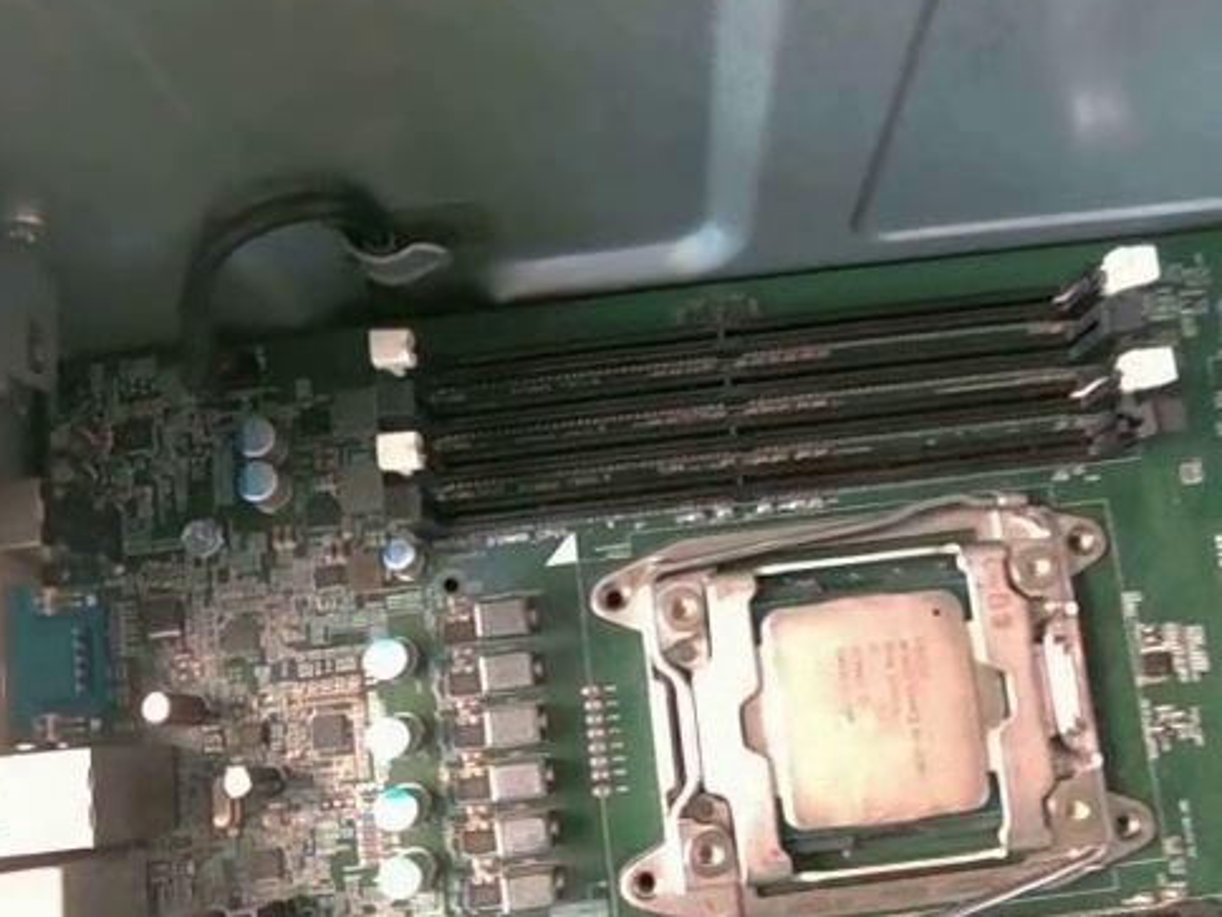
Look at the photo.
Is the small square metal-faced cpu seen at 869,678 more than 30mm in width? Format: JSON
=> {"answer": true}
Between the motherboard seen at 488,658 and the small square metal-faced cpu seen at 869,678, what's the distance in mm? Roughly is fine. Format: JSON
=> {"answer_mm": 72}
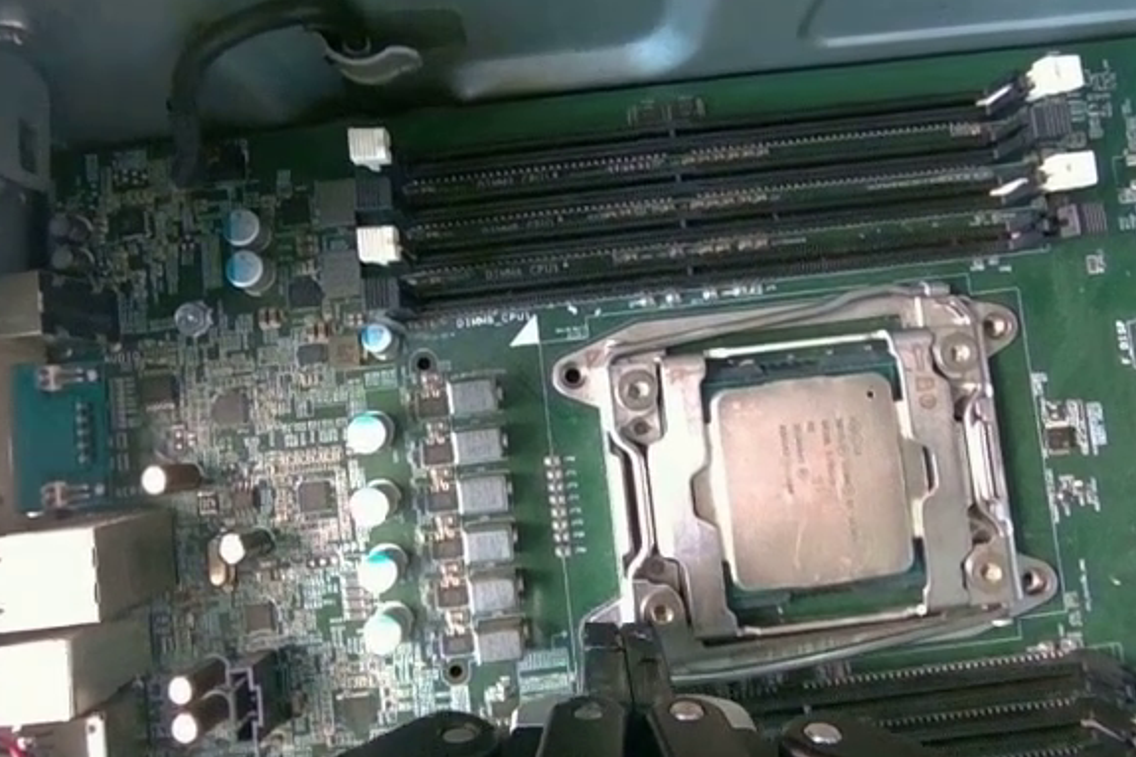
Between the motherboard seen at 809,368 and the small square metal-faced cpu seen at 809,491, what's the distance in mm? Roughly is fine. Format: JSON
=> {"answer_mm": 26}
